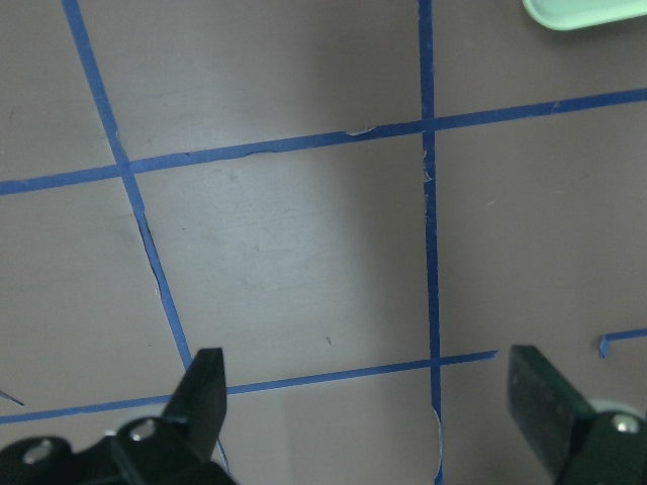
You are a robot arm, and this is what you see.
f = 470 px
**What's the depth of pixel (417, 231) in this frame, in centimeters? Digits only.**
40.7

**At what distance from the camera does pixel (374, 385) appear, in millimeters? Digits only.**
480

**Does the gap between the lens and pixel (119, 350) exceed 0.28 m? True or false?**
true

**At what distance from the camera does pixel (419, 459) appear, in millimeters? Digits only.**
532

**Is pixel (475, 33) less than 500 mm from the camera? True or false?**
true

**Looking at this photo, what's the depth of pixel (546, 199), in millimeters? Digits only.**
402

